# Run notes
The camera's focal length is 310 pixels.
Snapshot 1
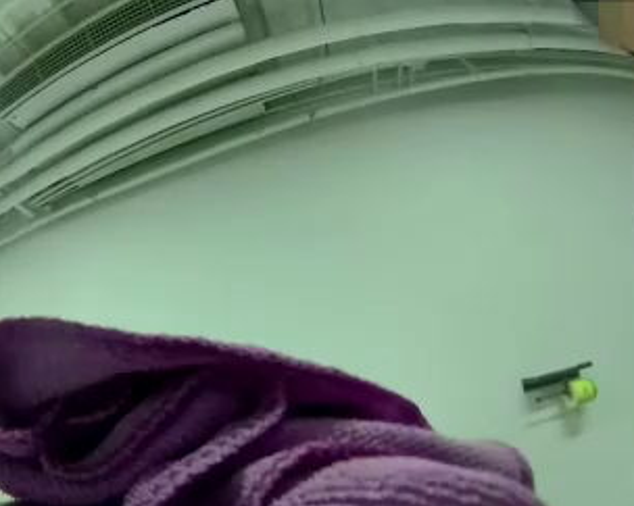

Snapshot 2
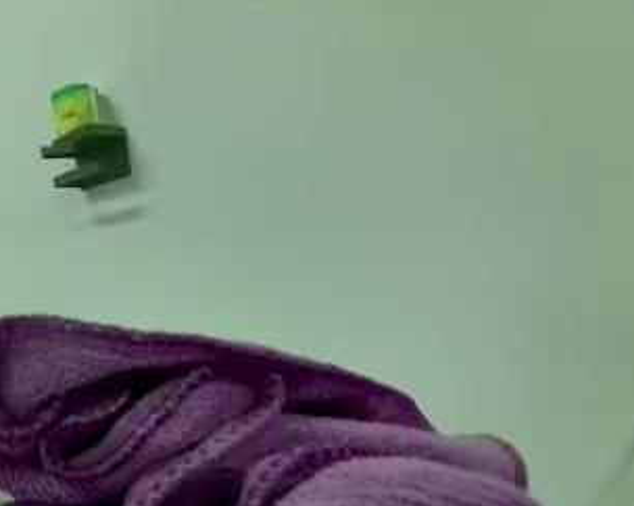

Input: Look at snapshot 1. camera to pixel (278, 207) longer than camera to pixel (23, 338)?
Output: yep
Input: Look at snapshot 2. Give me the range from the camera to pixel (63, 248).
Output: Maybe 2.0 ft.
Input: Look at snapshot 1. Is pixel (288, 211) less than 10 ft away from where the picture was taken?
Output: yep
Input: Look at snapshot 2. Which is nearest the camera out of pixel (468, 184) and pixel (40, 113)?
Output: Closer: pixel (468, 184)
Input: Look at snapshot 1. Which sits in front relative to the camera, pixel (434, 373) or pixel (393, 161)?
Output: Pixel (434, 373) is in front.
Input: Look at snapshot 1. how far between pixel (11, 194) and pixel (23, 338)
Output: Approximately 6.9 ft.
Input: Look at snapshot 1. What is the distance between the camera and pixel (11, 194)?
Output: Pixel (11, 194) sits about 4.3 ft away.
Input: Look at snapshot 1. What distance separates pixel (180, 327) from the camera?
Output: Estimated at 4.2 ft.
